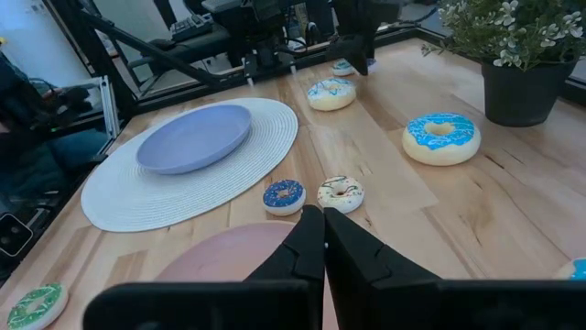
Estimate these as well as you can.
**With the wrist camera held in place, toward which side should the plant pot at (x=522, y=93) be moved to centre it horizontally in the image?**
Left

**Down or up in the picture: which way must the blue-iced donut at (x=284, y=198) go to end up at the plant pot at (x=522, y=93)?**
Up

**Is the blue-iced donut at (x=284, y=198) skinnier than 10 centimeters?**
Yes

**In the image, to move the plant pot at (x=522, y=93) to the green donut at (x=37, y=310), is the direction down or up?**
Down

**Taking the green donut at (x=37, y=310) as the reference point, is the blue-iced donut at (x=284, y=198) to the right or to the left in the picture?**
Right

